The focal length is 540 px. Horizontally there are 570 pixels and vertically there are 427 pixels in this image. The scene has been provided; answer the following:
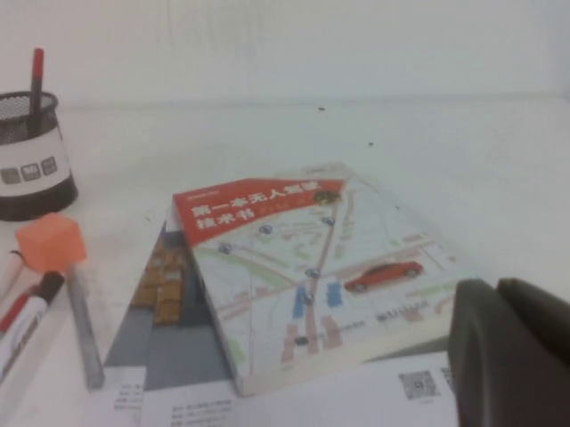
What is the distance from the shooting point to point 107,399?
31.9 centimetres

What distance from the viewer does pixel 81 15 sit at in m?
0.714

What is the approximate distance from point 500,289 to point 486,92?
0.718m

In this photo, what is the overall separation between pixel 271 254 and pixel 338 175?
0.463ft

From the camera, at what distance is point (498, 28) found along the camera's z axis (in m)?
0.711

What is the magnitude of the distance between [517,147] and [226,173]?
320 millimetres

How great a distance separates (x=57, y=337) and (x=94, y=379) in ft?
0.199

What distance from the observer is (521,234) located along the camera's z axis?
1.463 ft

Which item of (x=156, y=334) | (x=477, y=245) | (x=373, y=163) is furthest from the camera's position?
(x=373, y=163)

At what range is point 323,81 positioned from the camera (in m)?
0.755

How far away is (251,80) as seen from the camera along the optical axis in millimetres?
758

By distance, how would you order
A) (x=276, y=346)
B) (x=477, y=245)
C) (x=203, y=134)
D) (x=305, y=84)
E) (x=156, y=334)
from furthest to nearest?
1. (x=305, y=84)
2. (x=203, y=134)
3. (x=477, y=245)
4. (x=156, y=334)
5. (x=276, y=346)

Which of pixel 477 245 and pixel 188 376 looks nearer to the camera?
pixel 188 376

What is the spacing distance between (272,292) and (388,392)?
0.332ft

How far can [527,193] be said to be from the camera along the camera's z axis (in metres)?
0.505

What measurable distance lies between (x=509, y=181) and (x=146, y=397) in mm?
394

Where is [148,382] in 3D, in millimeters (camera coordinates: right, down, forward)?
(-78, 99, 328)

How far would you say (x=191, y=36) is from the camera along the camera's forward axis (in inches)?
28.62

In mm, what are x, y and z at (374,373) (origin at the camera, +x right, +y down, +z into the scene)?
(58, 92, 323)

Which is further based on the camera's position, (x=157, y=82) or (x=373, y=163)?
(x=157, y=82)

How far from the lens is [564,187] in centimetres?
51.2

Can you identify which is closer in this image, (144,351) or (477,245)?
(144,351)

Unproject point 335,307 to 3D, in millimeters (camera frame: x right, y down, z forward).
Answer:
(37, 57, 348)
